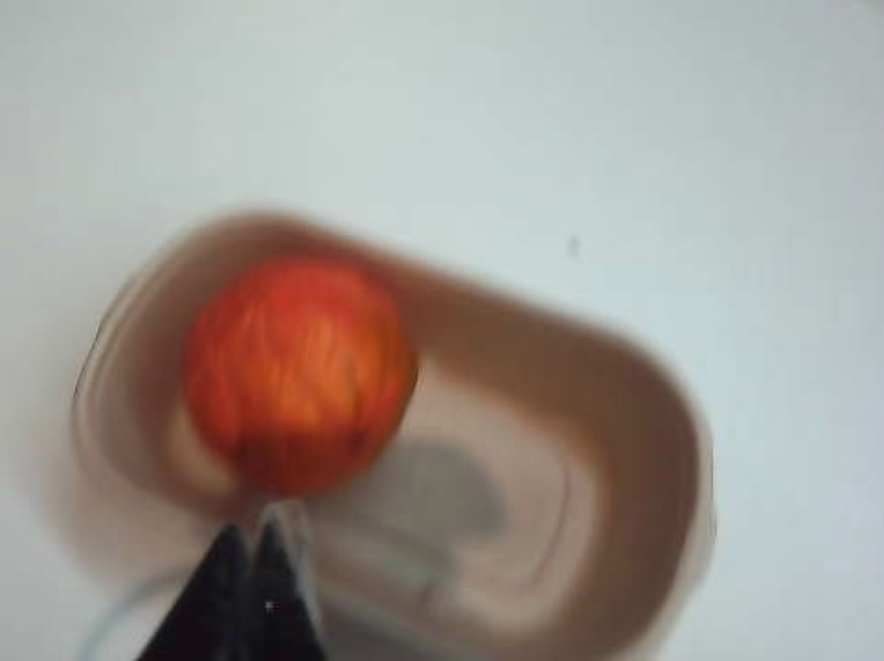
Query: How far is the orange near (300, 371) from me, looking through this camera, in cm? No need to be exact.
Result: Roughly 24 centimeters
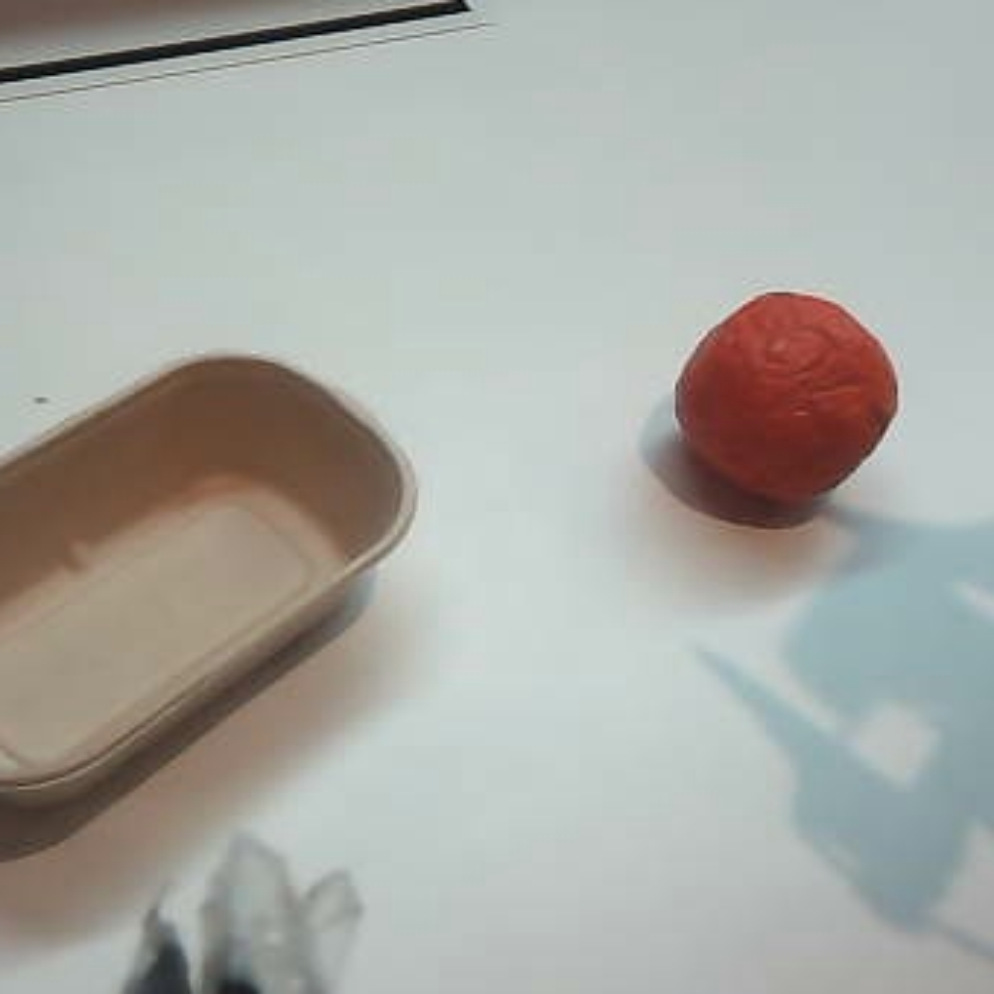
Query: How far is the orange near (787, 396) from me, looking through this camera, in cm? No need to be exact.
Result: Roughly 46 centimeters
